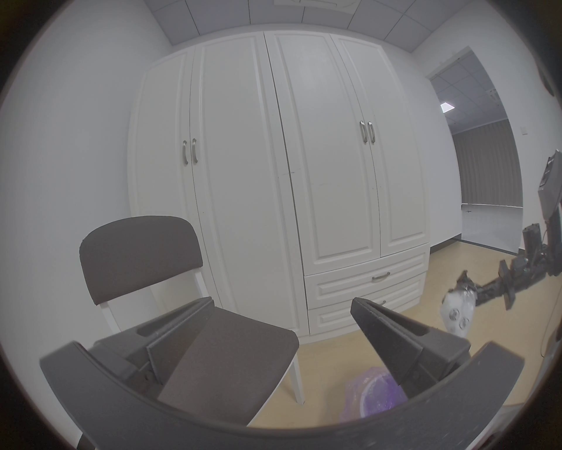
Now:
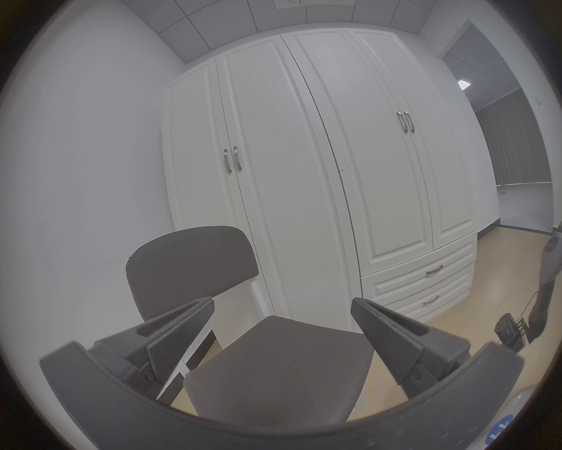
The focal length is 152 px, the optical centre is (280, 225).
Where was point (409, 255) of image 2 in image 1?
[354, 260]
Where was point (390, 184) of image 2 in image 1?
[340, 190]
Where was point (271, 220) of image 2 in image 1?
[220, 215]
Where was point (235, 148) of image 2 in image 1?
[194, 140]
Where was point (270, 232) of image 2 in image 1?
[218, 226]
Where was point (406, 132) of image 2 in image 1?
[365, 142]
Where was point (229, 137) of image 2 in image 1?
[190, 129]
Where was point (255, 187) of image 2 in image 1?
[208, 180]
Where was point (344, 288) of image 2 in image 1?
[287, 286]
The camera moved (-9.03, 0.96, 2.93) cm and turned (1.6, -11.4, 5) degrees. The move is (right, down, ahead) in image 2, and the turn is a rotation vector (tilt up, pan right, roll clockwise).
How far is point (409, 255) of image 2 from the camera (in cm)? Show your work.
In image 1: (354, 260)
Lens distortion: too large to triangulate
Estimated depth ~ 53.8 cm
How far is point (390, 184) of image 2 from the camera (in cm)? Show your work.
In image 1: (340, 190)
Lens distortion: too large to triangulate
Estimated depth ~ 52.3 cm
